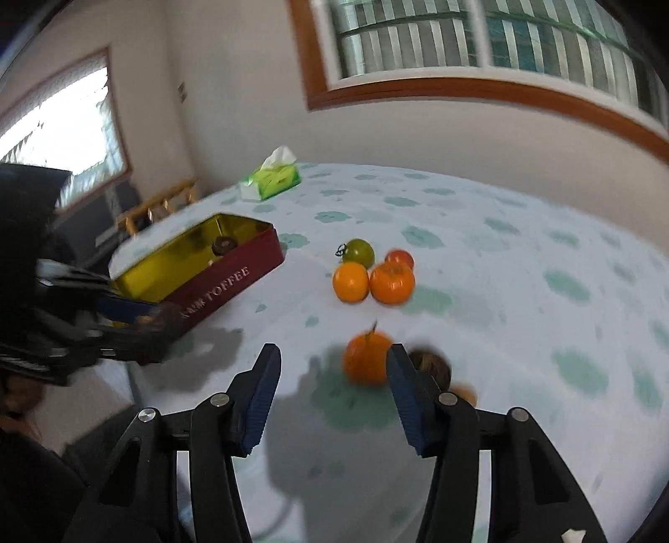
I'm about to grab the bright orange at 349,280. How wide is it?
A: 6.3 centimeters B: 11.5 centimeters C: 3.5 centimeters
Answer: C
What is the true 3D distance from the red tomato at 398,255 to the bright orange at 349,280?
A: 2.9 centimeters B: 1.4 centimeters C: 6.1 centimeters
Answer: C
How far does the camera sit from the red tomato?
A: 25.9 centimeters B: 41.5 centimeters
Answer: A
